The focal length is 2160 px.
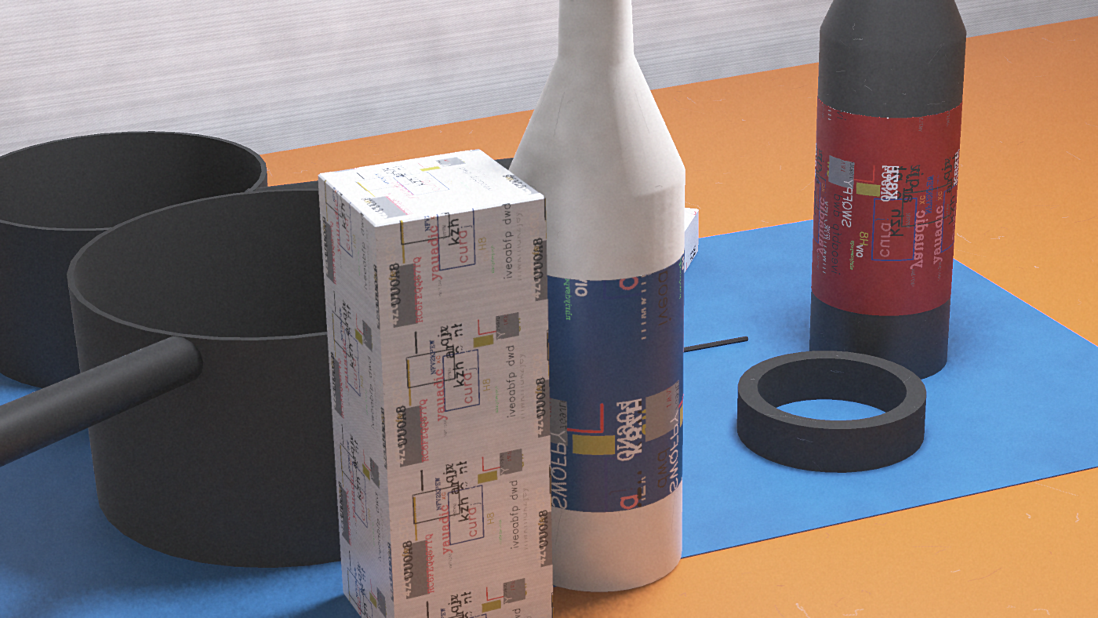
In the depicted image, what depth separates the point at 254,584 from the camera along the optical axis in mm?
976

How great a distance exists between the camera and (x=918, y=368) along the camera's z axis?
116.6 centimetres

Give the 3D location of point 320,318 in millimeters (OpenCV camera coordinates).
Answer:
(-122, 5, 1150)

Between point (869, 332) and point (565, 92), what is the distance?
32.2 cm

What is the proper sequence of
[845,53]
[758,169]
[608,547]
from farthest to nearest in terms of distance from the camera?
1. [758,169]
2. [845,53]
3. [608,547]

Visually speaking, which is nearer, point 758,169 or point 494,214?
point 494,214

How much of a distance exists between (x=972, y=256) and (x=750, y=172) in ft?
0.68

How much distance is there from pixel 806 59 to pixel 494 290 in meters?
1.01

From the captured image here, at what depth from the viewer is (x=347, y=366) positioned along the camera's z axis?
2.950 feet

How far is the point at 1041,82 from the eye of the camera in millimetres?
1681

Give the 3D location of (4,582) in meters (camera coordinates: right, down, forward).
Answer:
(-0.248, 0.124, 0.982)

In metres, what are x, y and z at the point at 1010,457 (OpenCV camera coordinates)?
(0.231, 0.074, 1.081)

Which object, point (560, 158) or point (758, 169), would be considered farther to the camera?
point (758, 169)

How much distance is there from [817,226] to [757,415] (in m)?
0.13

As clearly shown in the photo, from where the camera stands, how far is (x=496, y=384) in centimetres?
88.1

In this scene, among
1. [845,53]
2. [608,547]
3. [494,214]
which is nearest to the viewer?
[494,214]

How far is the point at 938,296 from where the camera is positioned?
115.7 cm

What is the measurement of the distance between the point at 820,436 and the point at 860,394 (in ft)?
0.28

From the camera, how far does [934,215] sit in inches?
44.68

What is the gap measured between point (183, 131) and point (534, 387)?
2.518 ft

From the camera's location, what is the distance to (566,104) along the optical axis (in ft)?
2.94

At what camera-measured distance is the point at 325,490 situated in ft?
3.21

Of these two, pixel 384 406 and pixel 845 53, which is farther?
pixel 845 53
